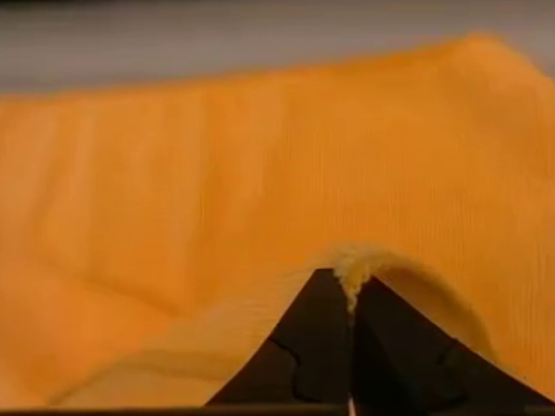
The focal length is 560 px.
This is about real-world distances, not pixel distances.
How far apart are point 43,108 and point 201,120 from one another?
0.250 ft

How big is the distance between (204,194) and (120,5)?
0.098 m

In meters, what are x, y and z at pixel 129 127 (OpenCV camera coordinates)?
(-0.061, -0.033, 0.229)

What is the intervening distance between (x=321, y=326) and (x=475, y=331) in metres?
0.113

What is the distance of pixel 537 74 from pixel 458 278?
0.246 feet

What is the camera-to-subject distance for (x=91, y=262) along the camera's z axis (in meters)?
0.221

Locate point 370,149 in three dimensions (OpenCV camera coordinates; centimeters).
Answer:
(3.4, -2.1, 19.8)

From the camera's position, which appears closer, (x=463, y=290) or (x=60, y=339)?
(x=463, y=290)

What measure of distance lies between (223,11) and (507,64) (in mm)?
114

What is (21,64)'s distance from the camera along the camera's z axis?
253 millimetres

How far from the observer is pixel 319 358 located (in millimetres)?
69

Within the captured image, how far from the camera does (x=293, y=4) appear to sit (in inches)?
8.57

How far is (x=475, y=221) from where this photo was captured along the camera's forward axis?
0.603 ft

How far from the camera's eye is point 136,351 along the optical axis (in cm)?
20.0

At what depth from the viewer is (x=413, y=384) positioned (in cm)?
6.4

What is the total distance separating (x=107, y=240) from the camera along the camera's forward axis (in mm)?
220

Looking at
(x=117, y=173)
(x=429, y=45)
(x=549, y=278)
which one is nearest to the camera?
(x=549, y=278)

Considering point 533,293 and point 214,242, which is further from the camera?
point 214,242

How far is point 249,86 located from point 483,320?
122 mm

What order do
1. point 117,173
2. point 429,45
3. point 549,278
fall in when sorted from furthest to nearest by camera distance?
point 117,173, point 429,45, point 549,278

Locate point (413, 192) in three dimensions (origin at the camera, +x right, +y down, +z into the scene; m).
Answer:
(0.048, -0.005, 0.191)

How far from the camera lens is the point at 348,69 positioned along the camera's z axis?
206 millimetres

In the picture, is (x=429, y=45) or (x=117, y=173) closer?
(x=429, y=45)
